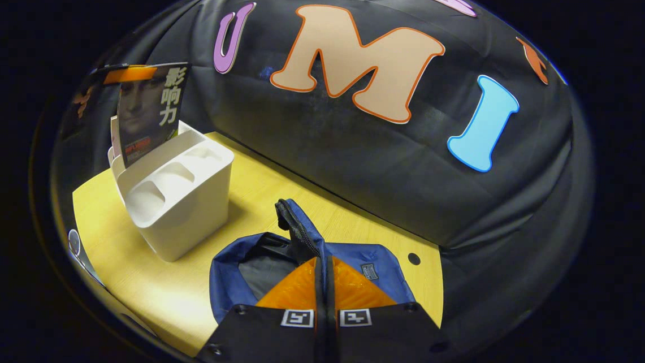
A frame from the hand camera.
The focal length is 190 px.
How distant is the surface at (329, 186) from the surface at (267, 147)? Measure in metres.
0.249 m

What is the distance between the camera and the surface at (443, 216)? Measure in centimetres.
48.0 cm

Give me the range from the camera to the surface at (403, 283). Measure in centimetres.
30.9 cm

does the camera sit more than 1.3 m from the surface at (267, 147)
Nope

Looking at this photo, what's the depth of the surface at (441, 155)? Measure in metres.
0.381 m

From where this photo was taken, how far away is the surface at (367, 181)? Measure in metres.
0.512 m

